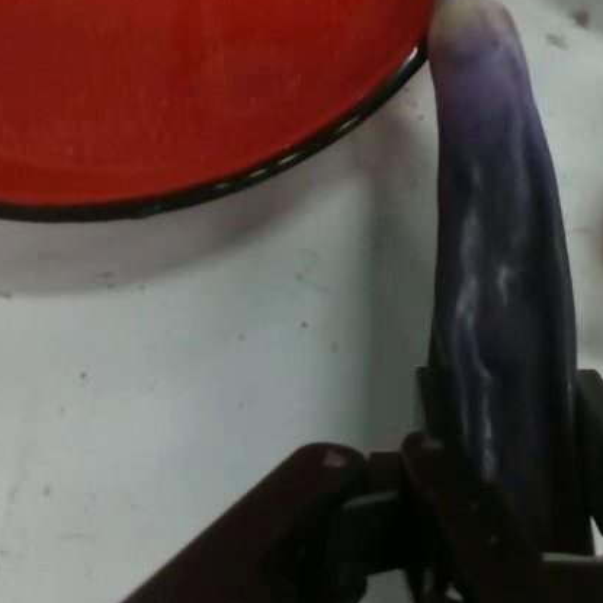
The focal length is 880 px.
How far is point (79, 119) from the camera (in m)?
0.28
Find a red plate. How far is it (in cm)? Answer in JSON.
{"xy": [106, 64], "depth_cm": 28.2}
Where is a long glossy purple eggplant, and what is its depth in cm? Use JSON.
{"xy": [503, 292], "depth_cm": 17.4}
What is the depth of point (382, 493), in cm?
13.2
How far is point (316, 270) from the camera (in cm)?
25.9
